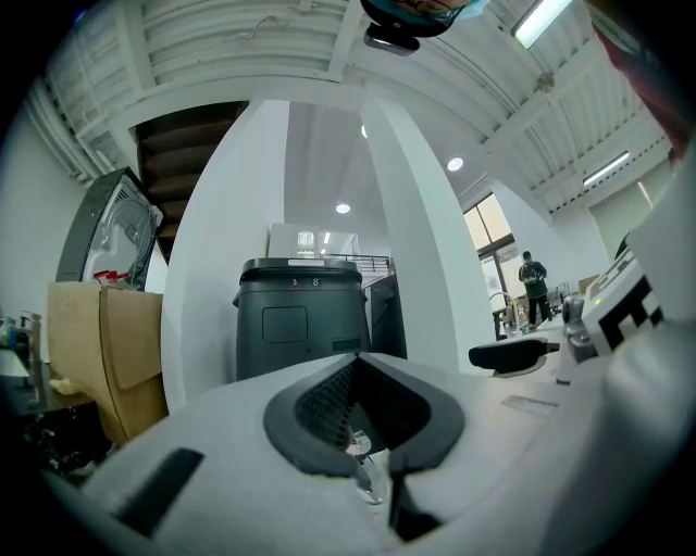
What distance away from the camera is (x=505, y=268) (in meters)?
4.131

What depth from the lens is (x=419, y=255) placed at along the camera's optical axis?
51.6 cm

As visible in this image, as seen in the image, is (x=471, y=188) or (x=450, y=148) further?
(x=471, y=188)

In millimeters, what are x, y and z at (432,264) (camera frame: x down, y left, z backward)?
(-36, -239, -459)

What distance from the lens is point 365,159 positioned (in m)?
4.075

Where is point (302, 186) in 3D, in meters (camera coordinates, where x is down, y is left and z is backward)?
(-2.817, 1.507, -4.639)

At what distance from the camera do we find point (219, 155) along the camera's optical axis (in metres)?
0.555

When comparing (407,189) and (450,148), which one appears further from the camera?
(450,148)

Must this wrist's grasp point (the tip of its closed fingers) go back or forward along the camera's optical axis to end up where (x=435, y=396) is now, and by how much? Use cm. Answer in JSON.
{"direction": "back", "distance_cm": 5.4}

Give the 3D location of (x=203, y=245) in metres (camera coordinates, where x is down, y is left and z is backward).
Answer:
(-0.117, 0.561, -0.499)

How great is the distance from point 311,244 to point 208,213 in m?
1.246

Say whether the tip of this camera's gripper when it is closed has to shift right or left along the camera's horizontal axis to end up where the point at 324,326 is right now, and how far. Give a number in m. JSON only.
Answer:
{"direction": "left", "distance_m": 0.106}

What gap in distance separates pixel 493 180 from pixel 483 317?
642.8 cm

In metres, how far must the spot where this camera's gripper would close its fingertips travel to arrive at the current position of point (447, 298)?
0.385

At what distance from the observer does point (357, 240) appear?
624.2 centimetres

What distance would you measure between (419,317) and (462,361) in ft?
0.637

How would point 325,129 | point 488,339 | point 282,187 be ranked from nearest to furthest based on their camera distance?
point 488,339 → point 282,187 → point 325,129

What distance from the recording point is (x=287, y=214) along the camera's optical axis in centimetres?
551.5

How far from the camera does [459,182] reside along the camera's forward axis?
4273 mm

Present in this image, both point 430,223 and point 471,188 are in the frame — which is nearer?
point 430,223

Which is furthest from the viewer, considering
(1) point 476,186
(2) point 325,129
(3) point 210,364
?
(1) point 476,186

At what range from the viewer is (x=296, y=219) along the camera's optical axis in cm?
577.8

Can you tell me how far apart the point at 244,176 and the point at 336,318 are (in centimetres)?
100.0

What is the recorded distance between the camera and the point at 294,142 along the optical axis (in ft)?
11.427

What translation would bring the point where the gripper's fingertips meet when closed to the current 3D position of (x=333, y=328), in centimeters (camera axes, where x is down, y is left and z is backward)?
(14.0, 7.5, -48.5)

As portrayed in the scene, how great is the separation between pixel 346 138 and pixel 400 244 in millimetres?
4561

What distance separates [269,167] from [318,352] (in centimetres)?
174.6
